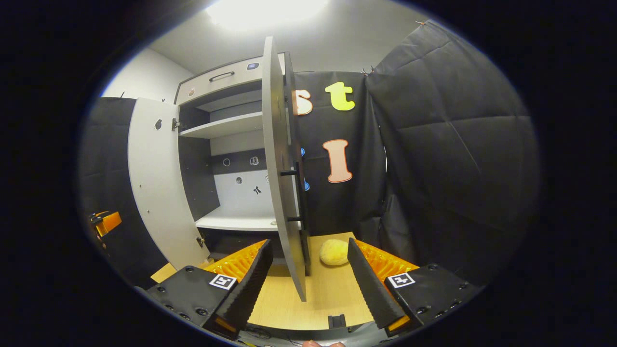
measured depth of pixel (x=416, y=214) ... 25.6 in
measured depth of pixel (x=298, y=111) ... 35.3 in
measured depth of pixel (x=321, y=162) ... 37.1 in
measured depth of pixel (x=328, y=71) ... 35.6 in
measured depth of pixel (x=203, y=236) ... 21.8 in
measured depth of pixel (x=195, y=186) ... 21.7 in
